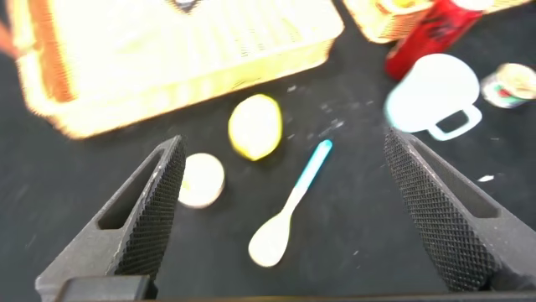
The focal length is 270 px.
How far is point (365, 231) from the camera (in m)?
0.35
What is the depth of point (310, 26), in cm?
44.6
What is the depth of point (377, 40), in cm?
46.7
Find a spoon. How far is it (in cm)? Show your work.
Position in the image: (289, 210)
Edges: (258, 264), (318, 144)
Apparent size = √((318 − 258)² + (264 − 144)²) = 134 px
True size ≈ 18.0 cm
Distance = focal length × true size / apparent size = 270 × 18.0 / 134 = 36.3 cm
